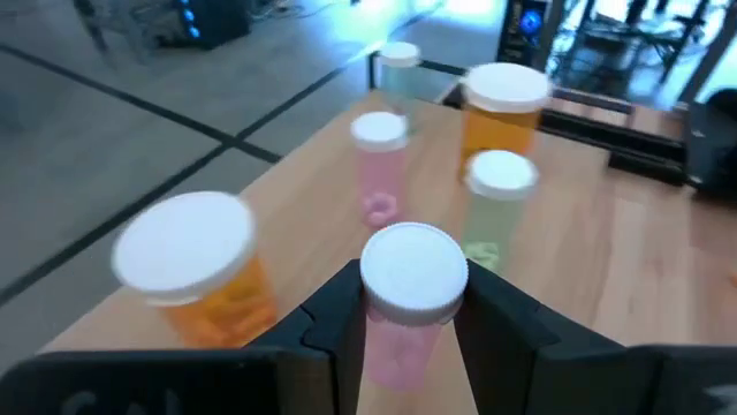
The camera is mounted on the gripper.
The orange bottle at (203,265) sits 0.12 meters from the camera.
Comparing how far the green bottle at (496,208) and the pink bottle at (402,310) are from the camera, the farther is the green bottle.
From the viewpoint of this photo, pixel (653,157) is 0.47 meters away.
Looking through the camera, pixel (166,188) is about 1.76 meters away.
Measured from the camera, the farther of pixel (66,95) and pixel (525,24) is pixel (66,95).
The depth of pixel (594,29) is 2.41 meters.
Out of pixel (486,246) and pixel (593,398), the one further from the camera is pixel (486,246).
A string stretched from the orange bottle at (203,265) to the pink bottle at (402,310) would measure 0.07 meters.
